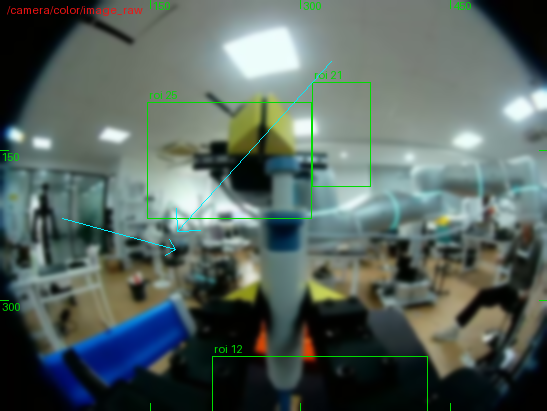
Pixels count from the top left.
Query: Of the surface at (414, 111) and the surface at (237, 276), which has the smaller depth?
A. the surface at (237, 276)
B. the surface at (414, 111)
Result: B. the surface at (414, 111)
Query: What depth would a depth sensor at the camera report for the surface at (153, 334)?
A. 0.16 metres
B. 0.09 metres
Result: A. 0.16 metres
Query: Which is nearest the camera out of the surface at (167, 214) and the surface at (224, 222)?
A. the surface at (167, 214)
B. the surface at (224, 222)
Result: A. the surface at (167, 214)
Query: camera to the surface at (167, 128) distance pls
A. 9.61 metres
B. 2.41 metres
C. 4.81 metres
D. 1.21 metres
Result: B. 2.41 metres
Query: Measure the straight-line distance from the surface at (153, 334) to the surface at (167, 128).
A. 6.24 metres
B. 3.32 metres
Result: B. 3.32 metres
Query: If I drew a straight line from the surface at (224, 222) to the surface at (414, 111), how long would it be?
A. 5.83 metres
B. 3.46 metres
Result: A. 5.83 metres
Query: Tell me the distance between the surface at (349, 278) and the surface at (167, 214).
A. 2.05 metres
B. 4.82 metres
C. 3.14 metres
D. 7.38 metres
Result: C. 3.14 metres
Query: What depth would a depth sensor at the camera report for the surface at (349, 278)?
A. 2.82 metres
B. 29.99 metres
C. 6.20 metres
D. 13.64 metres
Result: A. 2.82 metres
